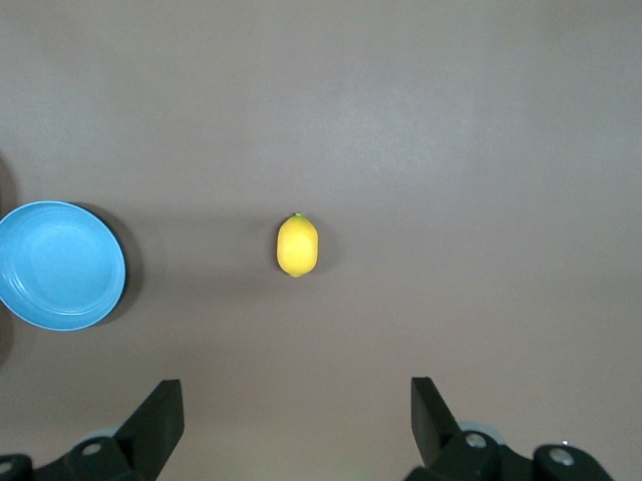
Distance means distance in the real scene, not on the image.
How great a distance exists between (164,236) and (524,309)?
582 mm

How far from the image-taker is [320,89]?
55.9 cm

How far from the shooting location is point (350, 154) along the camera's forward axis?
1.893 feet

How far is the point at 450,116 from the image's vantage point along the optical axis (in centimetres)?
57.1

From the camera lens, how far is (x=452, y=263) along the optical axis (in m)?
0.611

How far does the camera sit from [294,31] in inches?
21.44

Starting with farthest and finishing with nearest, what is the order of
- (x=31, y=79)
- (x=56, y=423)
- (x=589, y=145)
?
(x=56, y=423) > (x=589, y=145) > (x=31, y=79)

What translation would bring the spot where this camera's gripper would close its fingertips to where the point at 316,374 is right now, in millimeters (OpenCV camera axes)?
(-1, 157, 472)

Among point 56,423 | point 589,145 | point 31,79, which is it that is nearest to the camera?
point 31,79

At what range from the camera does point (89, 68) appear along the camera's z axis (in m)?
0.544

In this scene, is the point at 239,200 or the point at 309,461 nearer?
the point at 239,200

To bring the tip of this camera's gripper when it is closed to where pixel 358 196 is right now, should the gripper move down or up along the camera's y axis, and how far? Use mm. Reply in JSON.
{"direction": "up", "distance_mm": 128}

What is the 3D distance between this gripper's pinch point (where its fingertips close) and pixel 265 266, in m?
0.446

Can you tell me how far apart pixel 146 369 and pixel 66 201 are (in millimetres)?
288

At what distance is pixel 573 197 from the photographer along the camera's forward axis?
0.598 metres

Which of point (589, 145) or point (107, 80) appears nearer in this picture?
point (107, 80)

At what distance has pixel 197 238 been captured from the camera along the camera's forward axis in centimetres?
59.1

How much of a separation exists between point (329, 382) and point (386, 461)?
0.597 feet

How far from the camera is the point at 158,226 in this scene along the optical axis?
0.586m

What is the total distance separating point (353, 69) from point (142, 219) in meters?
0.383

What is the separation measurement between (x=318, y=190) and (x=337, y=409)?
0.364 metres

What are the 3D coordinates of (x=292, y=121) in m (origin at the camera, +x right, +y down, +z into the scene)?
(-0.045, -0.176, 0.566)

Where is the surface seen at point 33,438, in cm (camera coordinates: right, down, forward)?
(-48.1, 32.6, 63.9)

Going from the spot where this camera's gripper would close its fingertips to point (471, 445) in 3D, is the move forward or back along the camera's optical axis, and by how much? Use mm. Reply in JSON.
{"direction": "back", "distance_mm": 62}

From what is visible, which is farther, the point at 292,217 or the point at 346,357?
the point at 346,357

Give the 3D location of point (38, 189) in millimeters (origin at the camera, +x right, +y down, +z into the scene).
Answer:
(-422, -77, 569)
